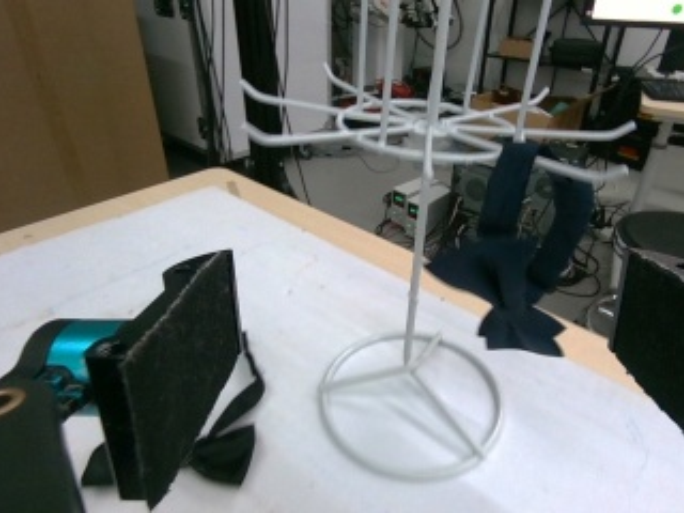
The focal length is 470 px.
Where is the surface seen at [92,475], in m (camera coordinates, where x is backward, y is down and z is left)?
(-0.291, 0.132, 0.150)

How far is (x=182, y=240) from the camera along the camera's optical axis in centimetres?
55.2

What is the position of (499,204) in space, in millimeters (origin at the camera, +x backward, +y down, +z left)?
(-209, -24, -73)

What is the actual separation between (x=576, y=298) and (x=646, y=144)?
139.2 cm

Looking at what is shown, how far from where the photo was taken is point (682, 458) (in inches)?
11.63

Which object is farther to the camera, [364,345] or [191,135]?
[191,135]

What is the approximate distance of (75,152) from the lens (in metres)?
1.825

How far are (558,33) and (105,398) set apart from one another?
3.257 meters

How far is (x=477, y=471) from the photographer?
0.295m

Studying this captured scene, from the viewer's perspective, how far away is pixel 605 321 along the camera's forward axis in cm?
126.9

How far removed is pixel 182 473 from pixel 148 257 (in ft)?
0.918

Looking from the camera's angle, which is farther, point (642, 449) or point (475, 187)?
point (475, 187)

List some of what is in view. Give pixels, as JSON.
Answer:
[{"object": "hanging bow tie", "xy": [516, 266]}, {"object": "rack pole", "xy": [411, 289]}]

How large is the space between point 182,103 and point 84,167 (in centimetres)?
61.1

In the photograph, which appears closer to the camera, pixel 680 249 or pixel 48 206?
pixel 680 249

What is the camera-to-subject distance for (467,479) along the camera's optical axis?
291 millimetres

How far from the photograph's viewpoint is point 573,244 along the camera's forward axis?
228 mm

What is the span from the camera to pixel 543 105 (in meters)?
2.429
